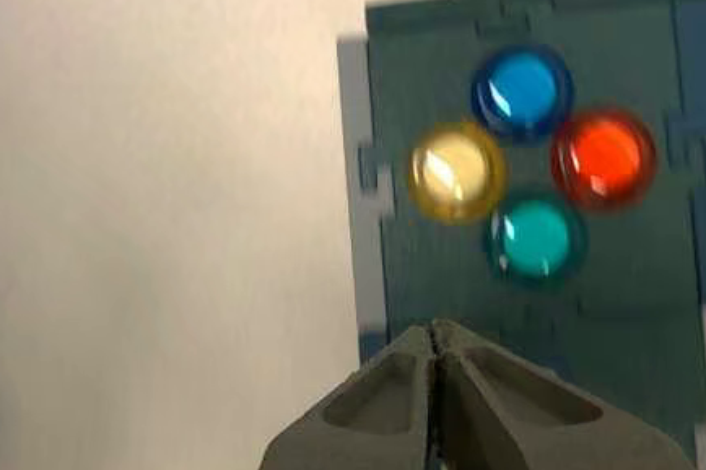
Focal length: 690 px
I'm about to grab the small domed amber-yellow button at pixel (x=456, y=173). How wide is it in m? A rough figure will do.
0.03 m

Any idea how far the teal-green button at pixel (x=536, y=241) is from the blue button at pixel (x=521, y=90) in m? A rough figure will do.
0.05 m

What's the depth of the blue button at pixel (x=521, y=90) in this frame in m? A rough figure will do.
0.22 m

